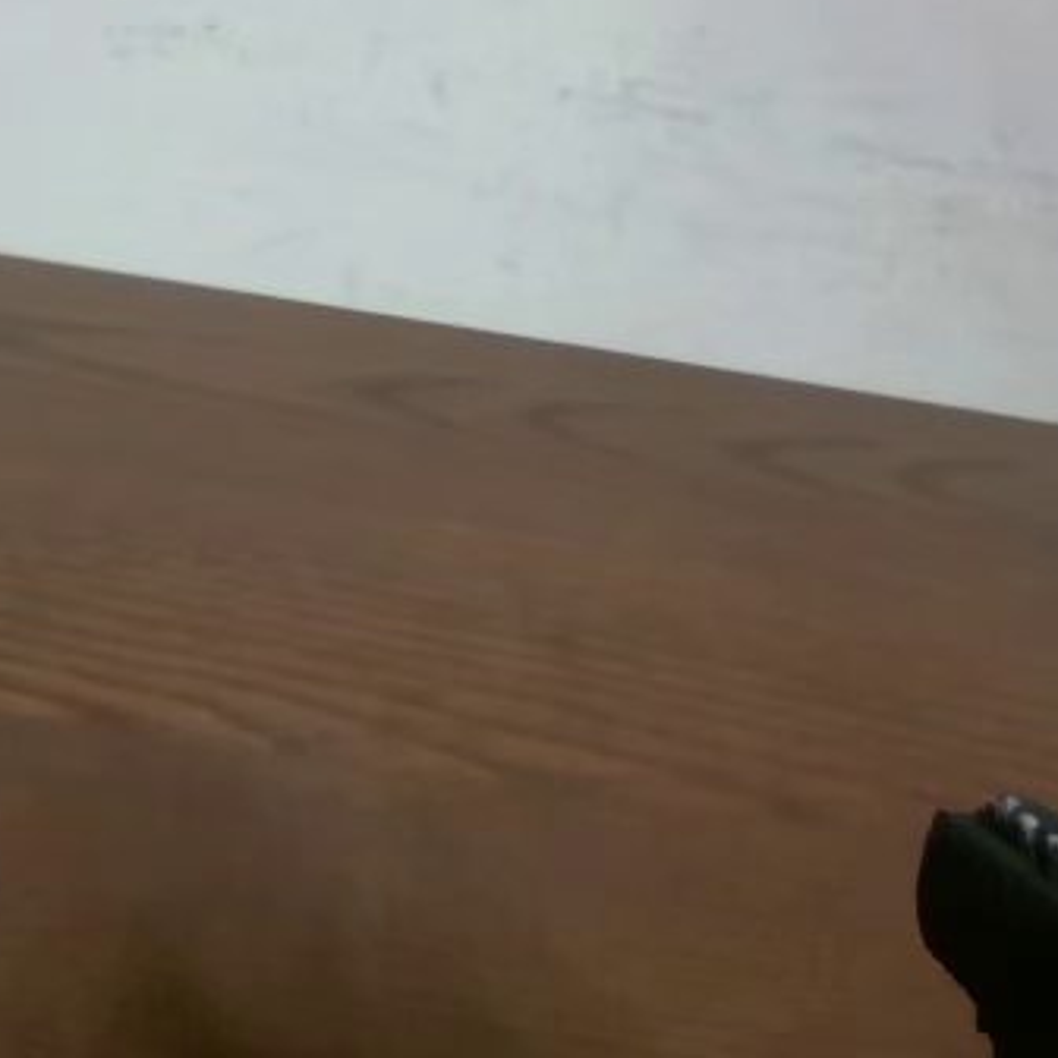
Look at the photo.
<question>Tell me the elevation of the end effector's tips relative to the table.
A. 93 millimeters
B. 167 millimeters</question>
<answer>B</answer>
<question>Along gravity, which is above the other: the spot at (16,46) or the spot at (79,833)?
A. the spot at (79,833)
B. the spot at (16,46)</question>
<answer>B</answer>
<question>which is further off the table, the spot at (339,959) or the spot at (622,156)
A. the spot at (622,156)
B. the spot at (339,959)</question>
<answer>A</answer>
